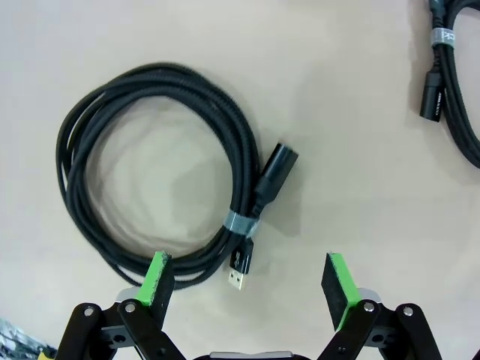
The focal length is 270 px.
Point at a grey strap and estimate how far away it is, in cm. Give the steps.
Pixel: (238, 224)
Edge pixels: (225, 219), (256, 229)
Span in pixels = √((256 − 225)² + (229 − 219)²) = 33 px
Real span ≈ 1.8 cm
Depth = focal length × real span ÷ span in pixels = 270 × 1.8 ÷ 33 = 14.7 cm
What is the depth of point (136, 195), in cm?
16.6
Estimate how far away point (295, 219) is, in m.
0.166
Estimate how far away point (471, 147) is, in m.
0.133
